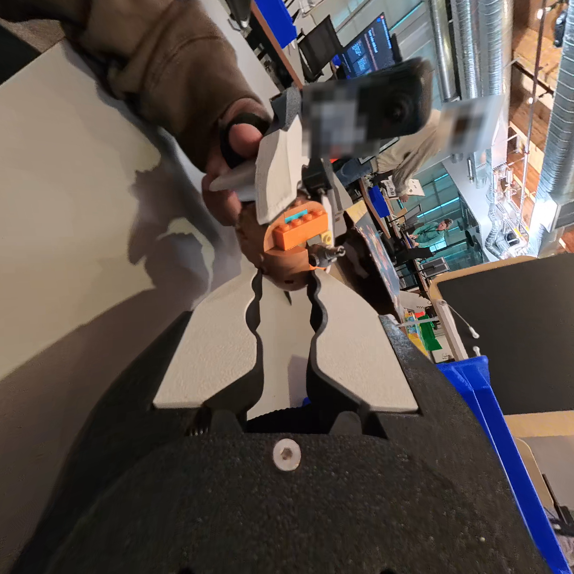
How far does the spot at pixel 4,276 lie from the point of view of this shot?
The camera's distance to the spot at pixel 4,276 comes out to 4.7 inches.
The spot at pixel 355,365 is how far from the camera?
Looking through the camera, the spot at pixel 355,365 is about 2.9 inches away.
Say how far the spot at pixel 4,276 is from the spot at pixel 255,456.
The spot at pixel 4,276 and the spot at pixel 255,456 sit about 6.2 inches from each other.
